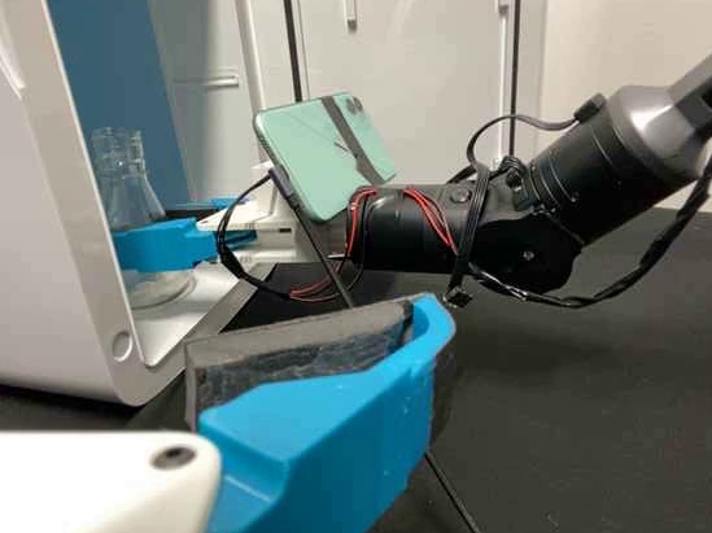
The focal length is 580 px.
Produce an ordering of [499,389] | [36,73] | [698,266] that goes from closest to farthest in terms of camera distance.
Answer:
[36,73] → [499,389] → [698,266]

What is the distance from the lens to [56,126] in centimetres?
30.8

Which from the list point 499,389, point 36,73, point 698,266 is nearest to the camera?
point 36,73

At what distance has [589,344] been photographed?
0.432 metres

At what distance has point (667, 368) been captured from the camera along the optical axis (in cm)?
40.1

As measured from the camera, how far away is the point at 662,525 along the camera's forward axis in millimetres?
293

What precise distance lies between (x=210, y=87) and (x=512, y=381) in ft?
1.174

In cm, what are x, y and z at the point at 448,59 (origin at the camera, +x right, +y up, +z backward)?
(8.6, 19.3, -53.9)

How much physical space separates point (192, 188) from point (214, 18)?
0.158 meters

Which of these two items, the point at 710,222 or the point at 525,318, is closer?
the point at 525,318

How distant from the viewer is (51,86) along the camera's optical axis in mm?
302

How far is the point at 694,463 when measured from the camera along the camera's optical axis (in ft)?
1.069

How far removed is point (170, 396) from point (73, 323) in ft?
0.296

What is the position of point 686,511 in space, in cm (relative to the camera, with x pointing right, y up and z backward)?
(16.5, -12.2, -29.9)

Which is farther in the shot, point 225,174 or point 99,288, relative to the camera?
point 225,174

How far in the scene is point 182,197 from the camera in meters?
0.557

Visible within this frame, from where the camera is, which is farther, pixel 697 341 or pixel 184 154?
pixel 184 154

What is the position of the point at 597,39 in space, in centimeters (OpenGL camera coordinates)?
(25.7, 24.2, -62.3)

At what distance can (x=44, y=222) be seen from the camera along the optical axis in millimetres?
321

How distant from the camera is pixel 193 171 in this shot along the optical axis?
0.558 m

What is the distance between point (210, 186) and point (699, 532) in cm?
45.9

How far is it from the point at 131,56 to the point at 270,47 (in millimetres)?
116

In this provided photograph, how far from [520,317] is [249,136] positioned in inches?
11.32
